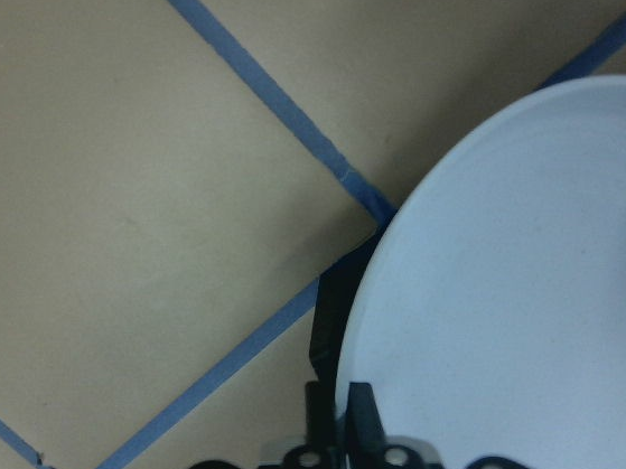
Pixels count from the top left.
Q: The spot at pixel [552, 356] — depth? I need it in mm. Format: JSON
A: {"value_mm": 190}
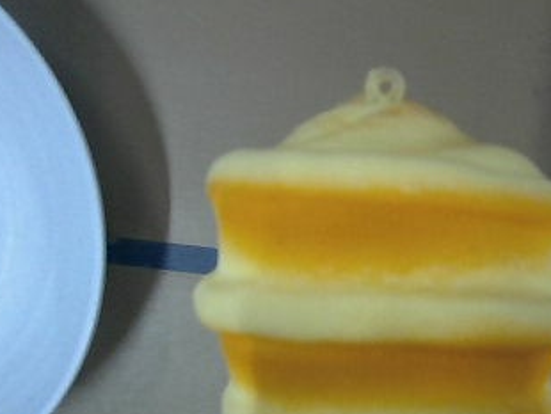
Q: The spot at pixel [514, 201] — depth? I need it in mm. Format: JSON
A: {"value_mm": 121}
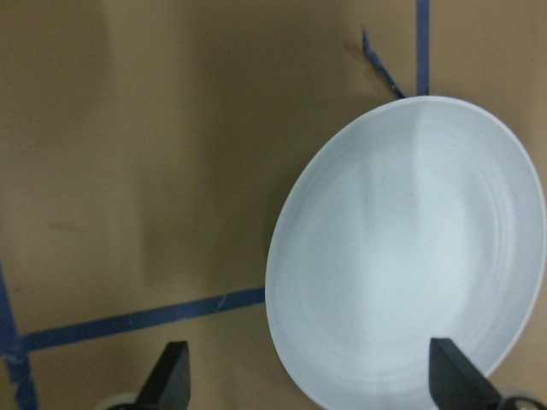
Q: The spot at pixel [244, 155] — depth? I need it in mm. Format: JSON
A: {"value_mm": 220}
